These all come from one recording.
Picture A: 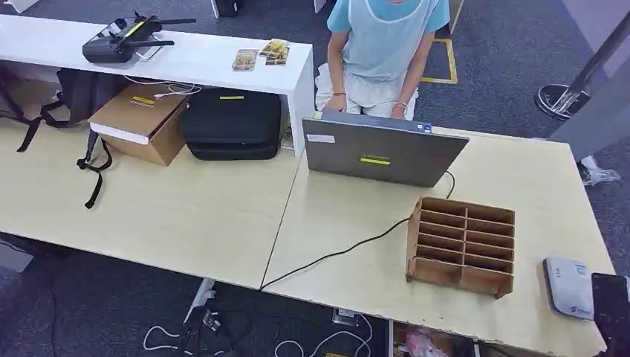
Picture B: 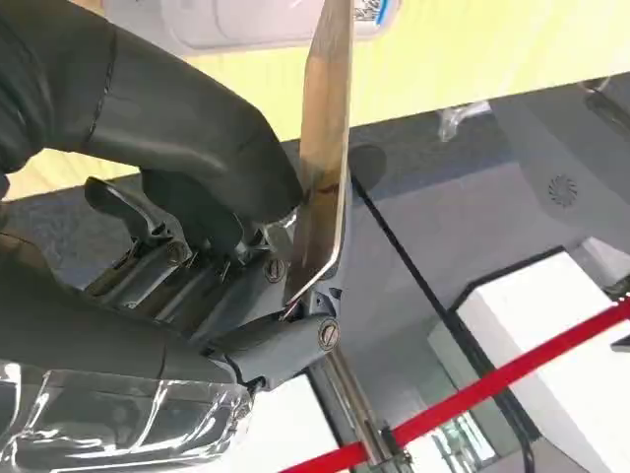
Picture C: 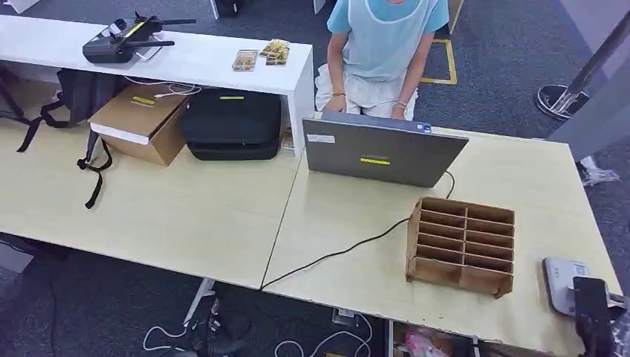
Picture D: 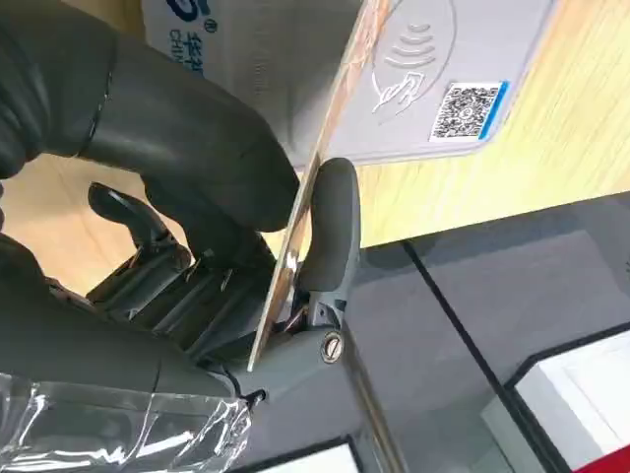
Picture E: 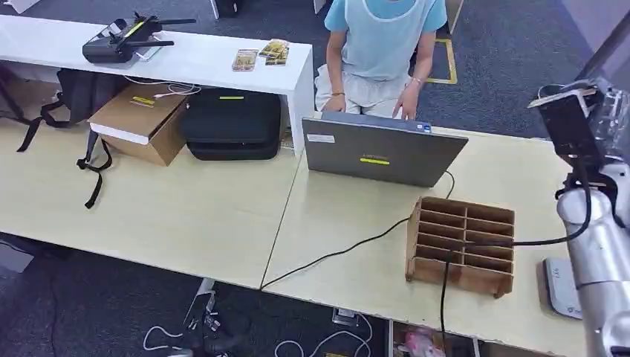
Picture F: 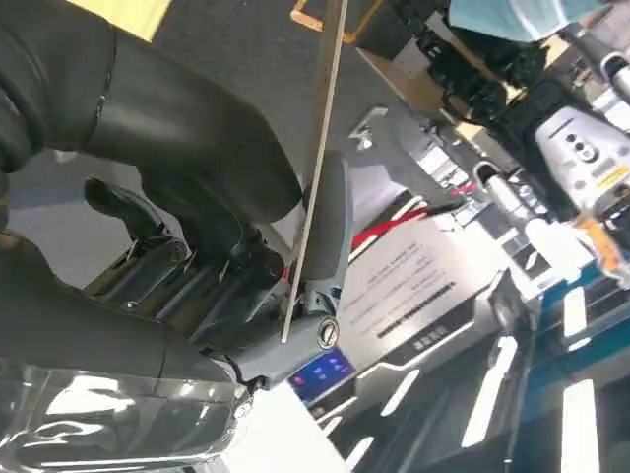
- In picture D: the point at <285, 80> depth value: 0.12 m
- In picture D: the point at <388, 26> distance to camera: 0.12 m
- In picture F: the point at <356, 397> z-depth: 7.90 m
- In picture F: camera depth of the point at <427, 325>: 7.38 m
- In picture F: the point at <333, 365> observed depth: 8.19 m
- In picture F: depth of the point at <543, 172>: 1.67 m
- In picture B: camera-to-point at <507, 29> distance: 0.27 m
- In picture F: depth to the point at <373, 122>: 3.45 m
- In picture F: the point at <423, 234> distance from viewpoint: 7.31 m
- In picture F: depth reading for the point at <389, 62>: 2.80 m
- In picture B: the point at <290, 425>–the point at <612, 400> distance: 2.14 m
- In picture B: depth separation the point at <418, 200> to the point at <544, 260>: 1.46 m
